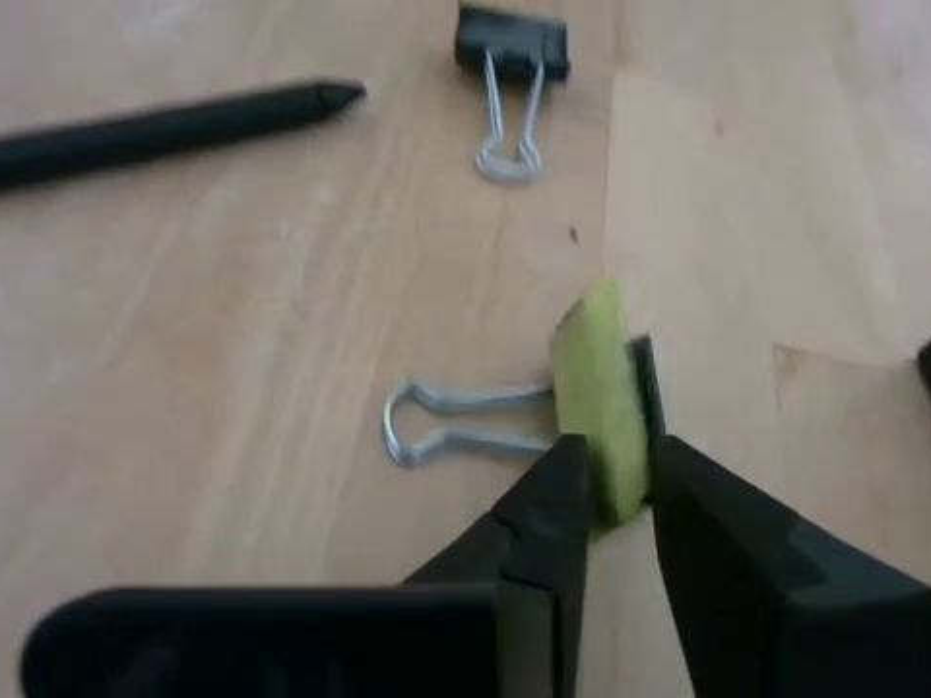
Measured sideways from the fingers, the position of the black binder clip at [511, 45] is 0.023 m left.
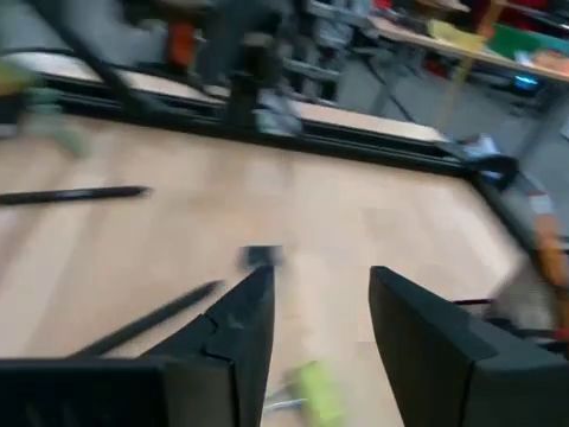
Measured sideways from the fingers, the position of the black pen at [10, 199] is 0.263 m left.
